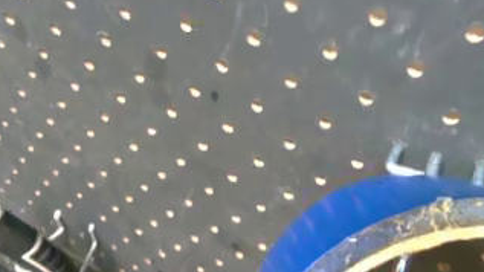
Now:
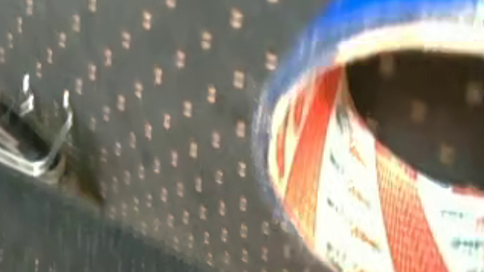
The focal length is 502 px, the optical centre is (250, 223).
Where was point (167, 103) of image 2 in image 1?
[177, 236]
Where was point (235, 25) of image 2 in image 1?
[232, 181]
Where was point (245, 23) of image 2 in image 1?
[239, 181]
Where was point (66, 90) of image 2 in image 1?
[91, 224]
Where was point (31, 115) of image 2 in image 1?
[60, 241]
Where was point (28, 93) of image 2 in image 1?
[58, 225]
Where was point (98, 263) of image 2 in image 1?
out of view
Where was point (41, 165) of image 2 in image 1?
out of view
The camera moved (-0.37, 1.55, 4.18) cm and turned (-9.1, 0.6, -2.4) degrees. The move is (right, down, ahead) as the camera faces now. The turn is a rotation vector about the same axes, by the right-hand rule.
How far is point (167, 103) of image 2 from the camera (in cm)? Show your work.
Match in image 1: (177, 236)
Lens distortion: small
Corrected for the turn = (177, 236) rotated by (9.1, -0.6, 2.4) degrees = (172, 153)
Shift in y = 153 − 103 = 50 px
Pixels from centre = 153 − 223 = -70 px
Depth = (focal length × move down − pixels from centre × move ahead) ÷ shift = (502 × 1.55 − (-70) × 4.18) ÷ 50 = (778.1 − (-292.6)) ÷ 50 = 1070.7 ÷ 50 = 21.4 cm
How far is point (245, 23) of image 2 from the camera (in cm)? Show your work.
Match in image 1: (239, 181)
Lens distortion: small
Corrected for the turn = (239, 181) rotated by (9.1, -0.6, 2.4) degrees = (237, 98)
Shift in y = 98 − 23 = 75 px
Pixels from centre = 98 − 223 = -125 px
Depth = (focal length × move down − pixels from centre × move ahead) ÷ shift = (502 × 1.55 − (-125) × 4.18) ÷ 75 = (778.1 − (-522.5)) ÷ 75 = 1300.6 ÷ 75 = 17.3 cm
